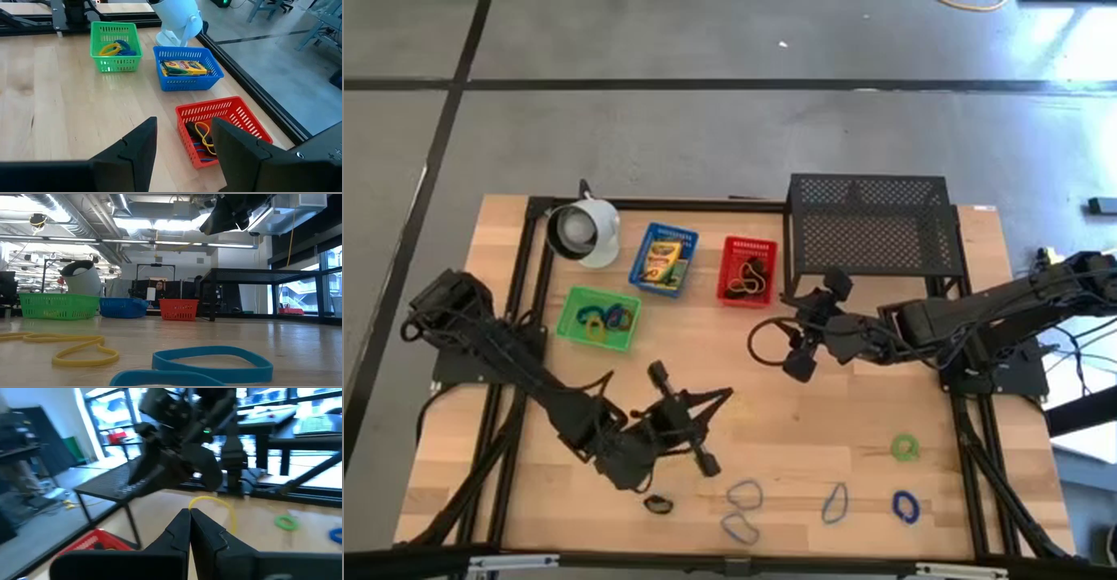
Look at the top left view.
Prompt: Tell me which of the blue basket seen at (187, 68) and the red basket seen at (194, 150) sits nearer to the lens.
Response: That would be the red basket.

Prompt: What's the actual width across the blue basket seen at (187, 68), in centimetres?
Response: I'd estimate 15.5 cm.

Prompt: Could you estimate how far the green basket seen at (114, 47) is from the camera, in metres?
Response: The depth is 0.475 m.

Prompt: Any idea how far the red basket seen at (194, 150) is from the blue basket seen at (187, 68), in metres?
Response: Roughly 0.216 m.

